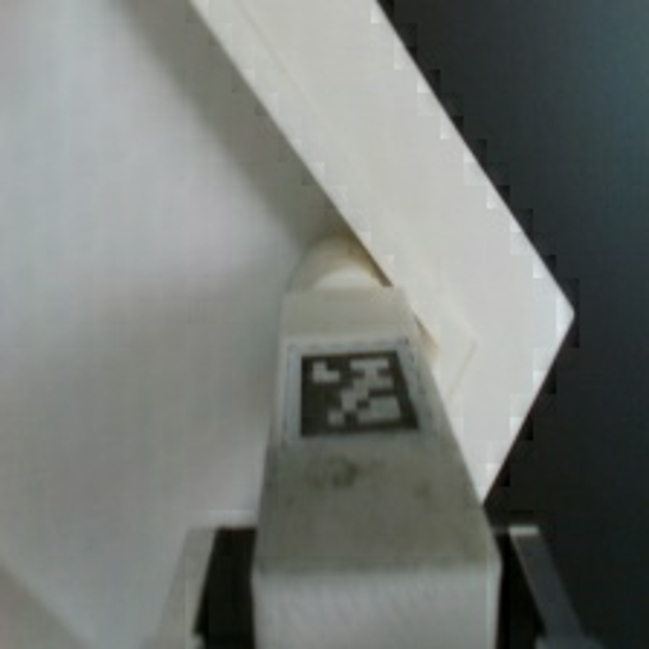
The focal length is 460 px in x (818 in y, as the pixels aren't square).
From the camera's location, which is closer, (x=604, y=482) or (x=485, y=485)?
(x=485, y=485)

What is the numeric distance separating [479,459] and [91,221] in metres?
0.121

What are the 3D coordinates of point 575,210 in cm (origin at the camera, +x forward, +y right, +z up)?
(15.1, 8.1, 2.0)

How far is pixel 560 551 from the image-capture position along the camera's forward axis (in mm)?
172

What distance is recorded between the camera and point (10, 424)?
14.6 centimetres

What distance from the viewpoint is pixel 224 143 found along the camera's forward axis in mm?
137

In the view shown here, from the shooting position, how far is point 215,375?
148 mm

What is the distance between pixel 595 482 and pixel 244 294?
0.432ft

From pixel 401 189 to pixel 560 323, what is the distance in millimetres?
50

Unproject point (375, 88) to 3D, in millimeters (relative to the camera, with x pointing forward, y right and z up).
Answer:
(112, 11, 32)

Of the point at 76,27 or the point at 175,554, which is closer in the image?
the point at 76,27

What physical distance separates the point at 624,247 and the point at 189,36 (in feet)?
0.473

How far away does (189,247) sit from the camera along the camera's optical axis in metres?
0.141

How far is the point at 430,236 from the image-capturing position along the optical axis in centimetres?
12.0

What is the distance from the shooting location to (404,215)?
0.118 m

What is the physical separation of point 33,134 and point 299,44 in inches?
3.23

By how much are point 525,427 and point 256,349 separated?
0.313 ft

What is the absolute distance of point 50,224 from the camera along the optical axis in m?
0.137

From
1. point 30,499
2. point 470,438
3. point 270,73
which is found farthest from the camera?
point 30,499

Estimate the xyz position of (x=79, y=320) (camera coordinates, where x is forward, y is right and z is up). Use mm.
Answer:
(142, -77, 0)

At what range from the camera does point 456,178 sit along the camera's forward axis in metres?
0.118

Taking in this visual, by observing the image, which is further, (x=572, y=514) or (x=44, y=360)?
(x=572, y=514)

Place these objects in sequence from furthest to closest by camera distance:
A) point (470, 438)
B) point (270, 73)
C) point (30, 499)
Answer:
1. point (30, 499)
2. point (470, 438)
3. point (270, 73)
